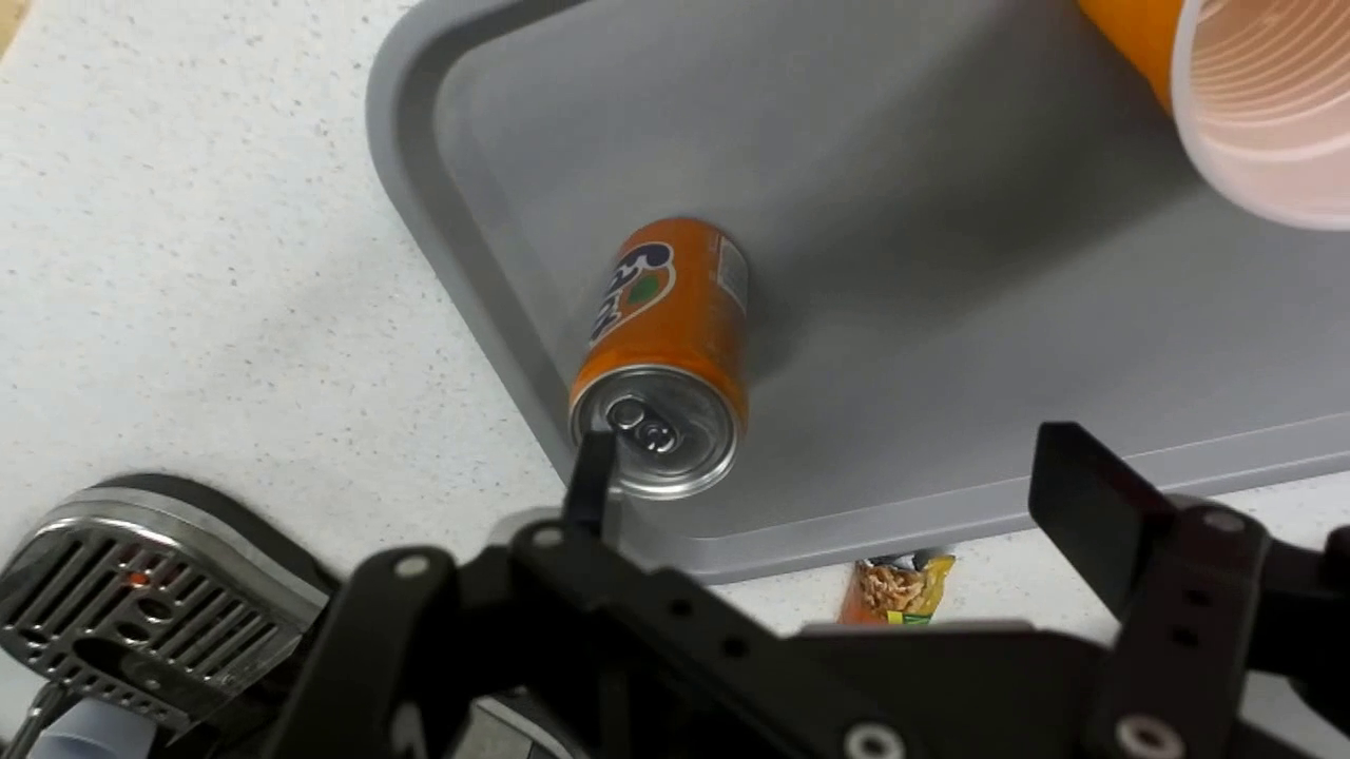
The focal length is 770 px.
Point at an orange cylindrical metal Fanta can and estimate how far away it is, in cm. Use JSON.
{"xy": [670, 343], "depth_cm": 22.8}
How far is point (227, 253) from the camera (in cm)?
33.5
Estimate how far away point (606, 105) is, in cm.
28.4
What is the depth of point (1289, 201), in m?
0.169
